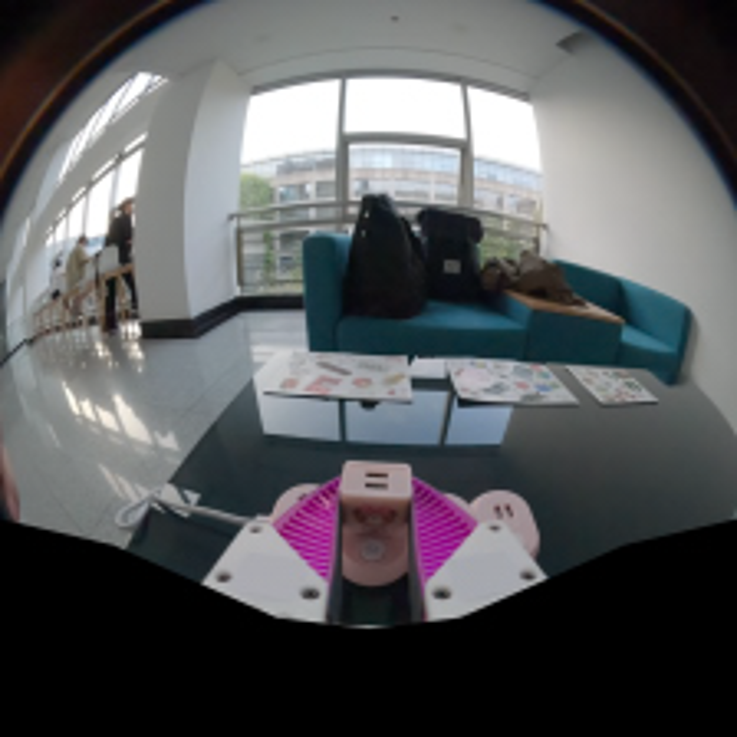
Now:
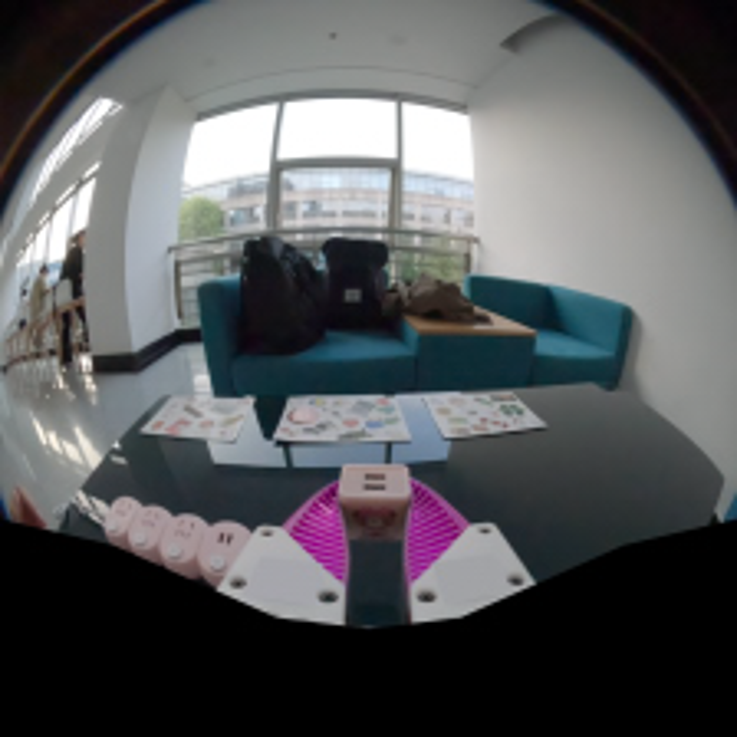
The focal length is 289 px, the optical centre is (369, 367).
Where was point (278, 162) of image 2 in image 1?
[344, 135]
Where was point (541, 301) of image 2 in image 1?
[614, 292]
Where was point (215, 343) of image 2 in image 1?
[319, 304]
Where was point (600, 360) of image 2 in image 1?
[665, 354]
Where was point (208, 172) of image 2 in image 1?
[270, 143]
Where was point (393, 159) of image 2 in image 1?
[463, 140]
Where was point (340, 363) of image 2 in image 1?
[458, 331]
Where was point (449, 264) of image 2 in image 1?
[518, 248]
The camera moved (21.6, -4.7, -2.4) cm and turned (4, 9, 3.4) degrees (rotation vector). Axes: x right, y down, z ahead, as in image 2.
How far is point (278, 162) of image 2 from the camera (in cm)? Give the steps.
In image 1: (344, 135)
Lens distortion: too large to triangulate
Estimated depth ≈ 237.7 cm
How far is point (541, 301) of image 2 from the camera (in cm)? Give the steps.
In image 1: (614, 292)
Lens distortion: too large to triangulate
Estimated depth ≈ 150.9 cm
